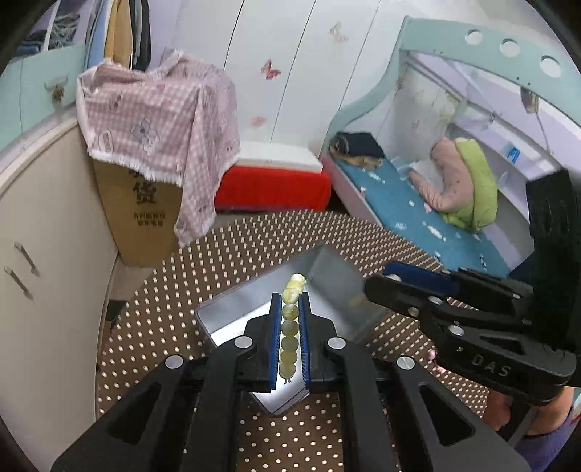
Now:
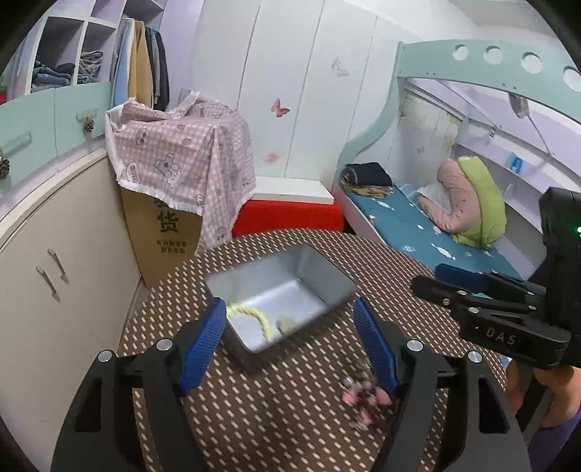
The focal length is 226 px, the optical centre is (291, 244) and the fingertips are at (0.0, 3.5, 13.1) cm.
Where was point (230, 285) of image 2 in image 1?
[236, 300]
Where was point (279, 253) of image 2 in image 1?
[287, 255]
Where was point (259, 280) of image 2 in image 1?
[267, 289]
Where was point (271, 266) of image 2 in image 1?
[281, 274]
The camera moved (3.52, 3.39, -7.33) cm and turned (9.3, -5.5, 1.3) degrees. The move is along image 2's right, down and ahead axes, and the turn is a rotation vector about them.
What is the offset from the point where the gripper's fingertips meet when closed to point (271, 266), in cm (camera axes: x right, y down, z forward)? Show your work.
In image 1: (281, 274)
Lens distortion: small
Without the rotation = (281, 274) rotated by (-9.3, 5.5, -1.3) degrees = (304, 313)
Parallax in y = 313 - 266 = 47 px
Pixels from centre = 313 - 244 = 69 px
Depth = (focal length × move down - pixels from centre × move ahead) / parallax = (226 × 3.39 - 69 × (-7.33)) / 47 = (766.14 - (-505.77)) / 47 = 1271.91 / 47 = 27.1 cm
Right of the camera = (x - centre x) × depth / focal length = (271 - 291) × 27.1 / 226 = -2.4 cm
Down from the camera = (y - centre y) × depth / focal length = (266 - 244) × 27.1 / 226 = 2.6 cm
Offset = (right, down, depth) - fingertips = (-2.4, 2.6, 27.1) - (0.0, 3.5, 13.1) = (-2.4, -0.9, 14.0) cm
Between the fingers? no
